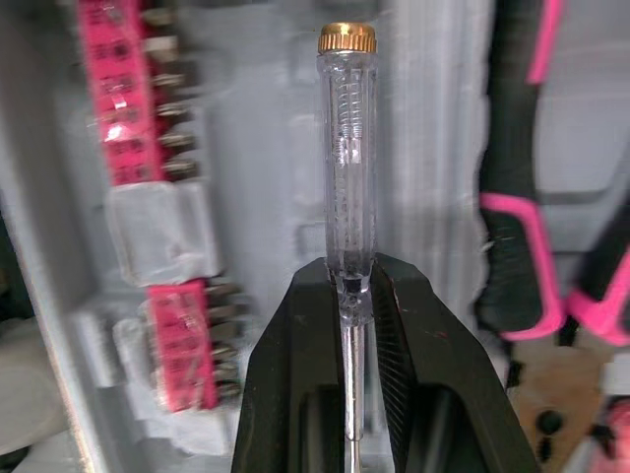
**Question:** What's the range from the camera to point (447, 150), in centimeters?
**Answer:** 9.6 centimeters

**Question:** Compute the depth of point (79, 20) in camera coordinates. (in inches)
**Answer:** 4.1 inches

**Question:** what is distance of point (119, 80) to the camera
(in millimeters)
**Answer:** 99 millimeters

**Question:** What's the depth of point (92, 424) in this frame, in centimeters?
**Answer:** 14.1 centimeters

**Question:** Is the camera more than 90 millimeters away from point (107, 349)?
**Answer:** Yes

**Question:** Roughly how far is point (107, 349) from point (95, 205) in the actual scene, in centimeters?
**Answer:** 5.1 centimeters

